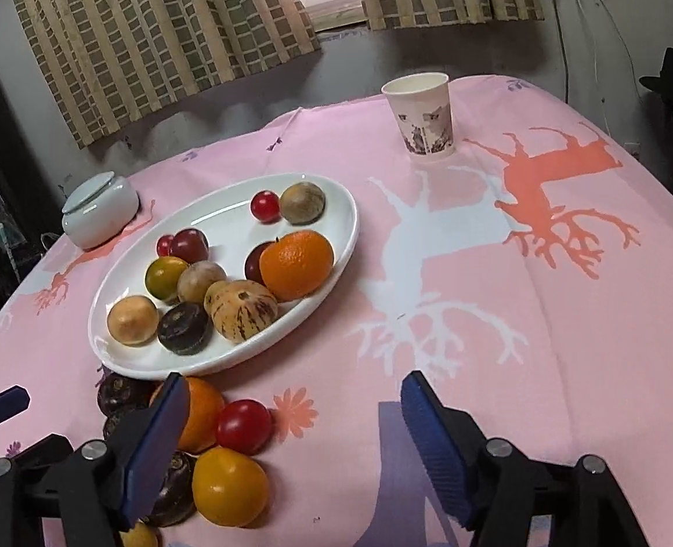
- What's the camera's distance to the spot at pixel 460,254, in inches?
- 9.6in
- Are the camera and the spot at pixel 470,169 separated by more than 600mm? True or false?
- false
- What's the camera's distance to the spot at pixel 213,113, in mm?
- 1014mm
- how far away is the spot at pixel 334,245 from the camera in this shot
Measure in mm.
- 282mm
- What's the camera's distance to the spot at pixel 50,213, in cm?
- 118.3cm
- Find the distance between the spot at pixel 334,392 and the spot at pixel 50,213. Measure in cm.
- 162.7cm
